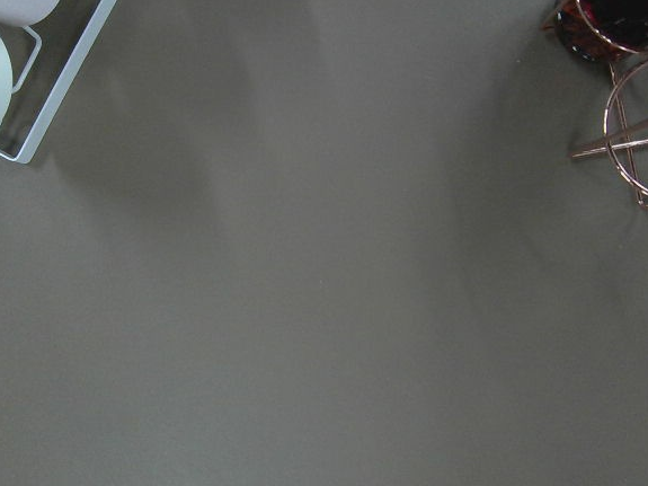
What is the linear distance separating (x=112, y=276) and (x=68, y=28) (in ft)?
0.589

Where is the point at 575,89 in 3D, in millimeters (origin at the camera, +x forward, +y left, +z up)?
(358, -172, 105)

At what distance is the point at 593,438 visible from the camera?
0.356 metres

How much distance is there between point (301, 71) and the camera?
0.365m

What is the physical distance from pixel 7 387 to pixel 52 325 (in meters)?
0.056

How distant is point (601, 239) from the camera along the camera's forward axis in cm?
35.7

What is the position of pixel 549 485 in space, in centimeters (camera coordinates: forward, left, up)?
(35.7, -15.3, -16.4)

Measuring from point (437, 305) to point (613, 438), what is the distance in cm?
14.8

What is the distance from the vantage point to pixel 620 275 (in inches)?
14.02

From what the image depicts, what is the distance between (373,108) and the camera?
1.192 feet

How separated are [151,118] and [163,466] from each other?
9.63 inches

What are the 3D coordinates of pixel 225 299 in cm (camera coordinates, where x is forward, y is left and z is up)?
(36.7, 6.9, -3.9)

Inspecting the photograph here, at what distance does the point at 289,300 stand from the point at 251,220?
0.202ft

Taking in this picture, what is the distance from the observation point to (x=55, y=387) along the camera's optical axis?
372mm

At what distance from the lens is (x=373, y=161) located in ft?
1.191

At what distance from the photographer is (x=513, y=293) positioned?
0.359 m

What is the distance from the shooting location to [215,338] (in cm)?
36.7

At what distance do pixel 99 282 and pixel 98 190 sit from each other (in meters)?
0.066
